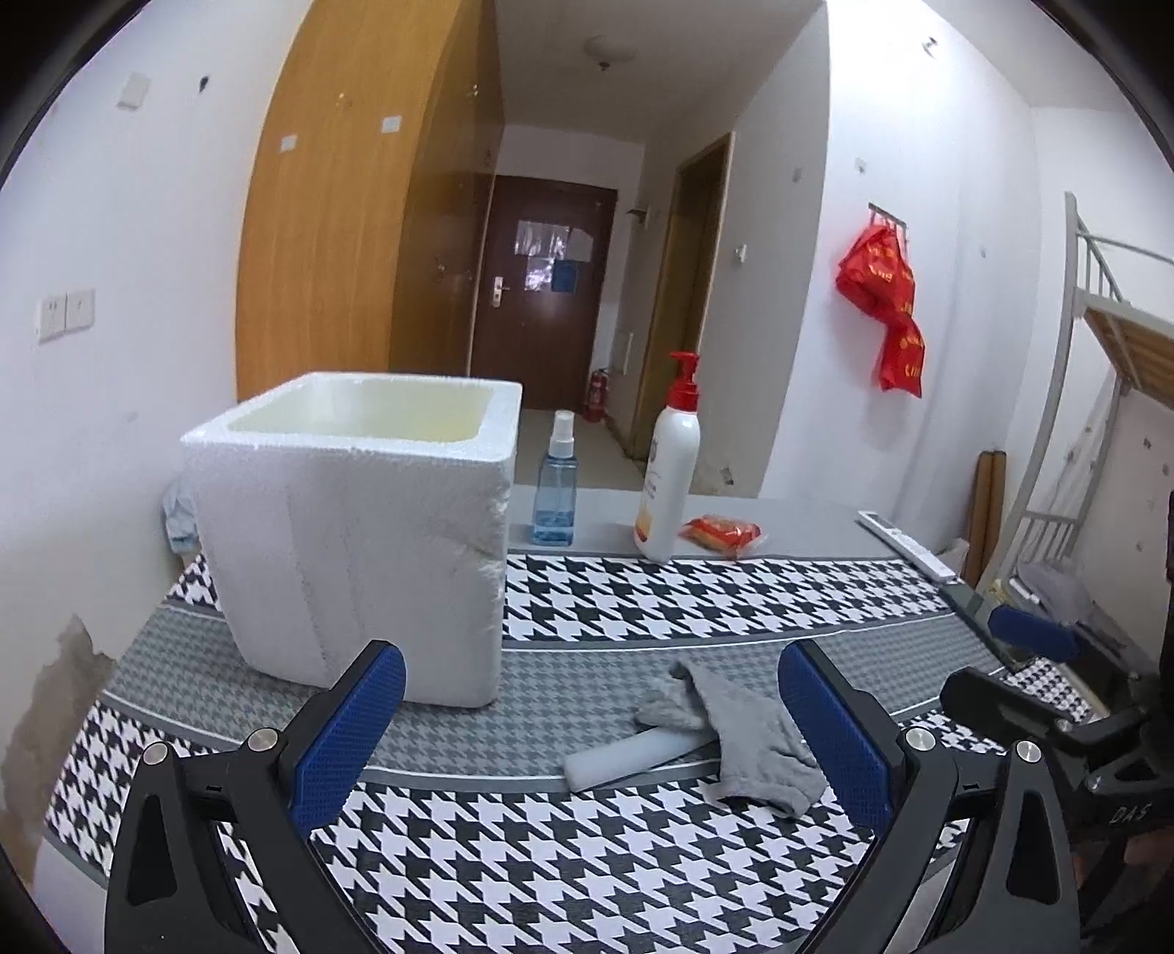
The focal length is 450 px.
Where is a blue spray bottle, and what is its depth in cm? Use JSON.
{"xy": [556, 492], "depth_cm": 42.3}
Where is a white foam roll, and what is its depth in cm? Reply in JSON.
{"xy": [632, 758], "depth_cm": 22.5}
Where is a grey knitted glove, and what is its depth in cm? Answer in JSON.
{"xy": [749, 734], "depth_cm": 23.8}
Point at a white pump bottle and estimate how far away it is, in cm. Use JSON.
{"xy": [668, 485], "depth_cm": 40.6}
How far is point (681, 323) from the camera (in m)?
2.668
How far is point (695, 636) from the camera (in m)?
0.345
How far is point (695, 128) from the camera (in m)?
1.984
